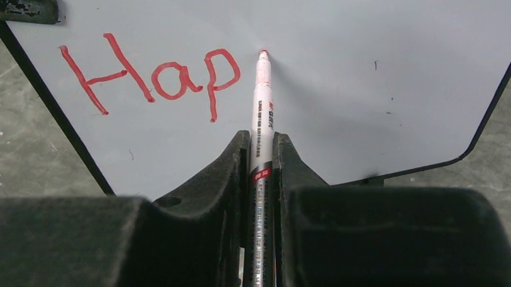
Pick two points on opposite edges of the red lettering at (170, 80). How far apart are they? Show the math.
Physical span ≈ 2.2 cm
Edge pixels: (154, 86), (189, 74)
Span in the image = sqrt((189 - 154)^2 + (86 - 74)^2) = 37 px
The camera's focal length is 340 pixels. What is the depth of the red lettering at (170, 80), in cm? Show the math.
Depth = focal length * physical span / span in the image = 340 * 2.2 / 37 = 20.2 cm
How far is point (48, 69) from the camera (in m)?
0.175
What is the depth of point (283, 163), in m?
0.108
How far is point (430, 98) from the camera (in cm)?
24.2
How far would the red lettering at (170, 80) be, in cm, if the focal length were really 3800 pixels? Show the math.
Depth = focal length * physical span / span in the image = 3800 * 2.2 / 37 = 225.9 cm
